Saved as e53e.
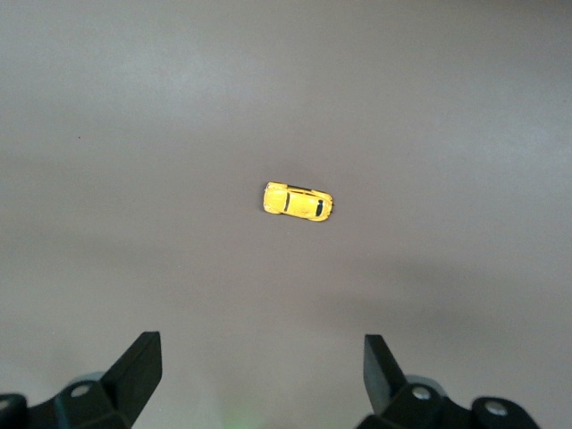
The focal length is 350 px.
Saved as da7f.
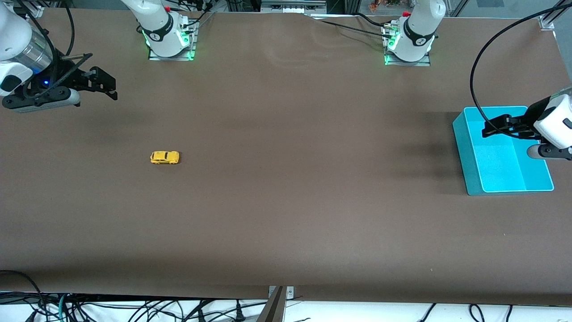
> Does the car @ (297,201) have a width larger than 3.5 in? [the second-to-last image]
nope
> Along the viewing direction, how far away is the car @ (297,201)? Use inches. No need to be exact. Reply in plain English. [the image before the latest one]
It's roughly 20 in from the lens.
